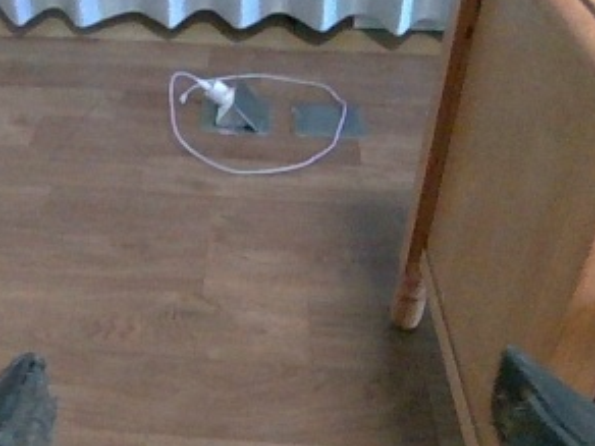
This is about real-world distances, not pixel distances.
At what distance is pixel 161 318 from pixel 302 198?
35.7 centimetres

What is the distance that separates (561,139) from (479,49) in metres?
0.236

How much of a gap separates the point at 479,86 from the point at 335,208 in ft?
1.810

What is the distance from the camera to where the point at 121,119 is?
1.459 m

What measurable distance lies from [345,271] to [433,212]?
0.798 feet

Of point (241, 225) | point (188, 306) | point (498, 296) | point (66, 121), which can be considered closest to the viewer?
point (498, 296)

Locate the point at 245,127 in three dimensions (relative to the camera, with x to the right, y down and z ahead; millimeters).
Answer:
(-95, -172, 1465)

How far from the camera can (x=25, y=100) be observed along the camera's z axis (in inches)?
58.86

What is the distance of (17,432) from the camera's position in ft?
0.264

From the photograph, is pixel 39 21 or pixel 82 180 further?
pixel 39 21

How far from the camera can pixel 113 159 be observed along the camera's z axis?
4.384 feet

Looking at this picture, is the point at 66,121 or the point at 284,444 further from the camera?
the point at 66,121

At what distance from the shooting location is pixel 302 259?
1.143 metres

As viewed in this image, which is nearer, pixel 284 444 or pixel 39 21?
pixel 284 444

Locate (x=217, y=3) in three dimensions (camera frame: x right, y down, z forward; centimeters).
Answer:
(-17.8, -48.4, 178.4)

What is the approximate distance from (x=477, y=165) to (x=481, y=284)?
0.104 metres

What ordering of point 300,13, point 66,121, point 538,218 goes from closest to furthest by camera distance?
point 538,218 < point 66,121 < point 300,13

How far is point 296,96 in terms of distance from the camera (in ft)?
5.210

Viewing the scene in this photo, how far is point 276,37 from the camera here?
72.68 inches

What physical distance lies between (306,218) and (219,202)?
136 mm

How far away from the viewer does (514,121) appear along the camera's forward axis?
2.036 ft

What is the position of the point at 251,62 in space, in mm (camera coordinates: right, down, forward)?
(-99, -338, 1716)

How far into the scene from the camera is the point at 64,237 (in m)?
1.139
